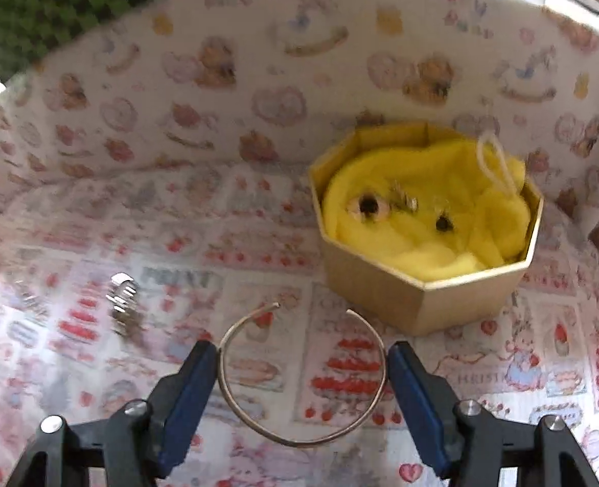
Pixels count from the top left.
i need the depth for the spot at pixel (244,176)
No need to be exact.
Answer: 9 in
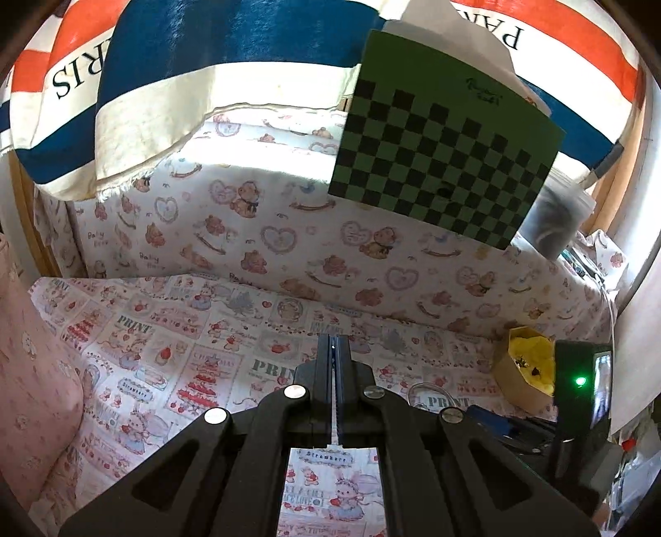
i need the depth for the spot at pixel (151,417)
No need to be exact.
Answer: 6 in
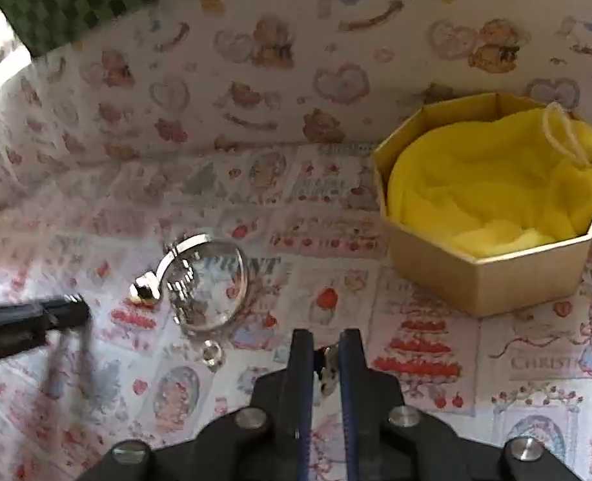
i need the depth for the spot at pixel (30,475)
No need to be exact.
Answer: 7 in
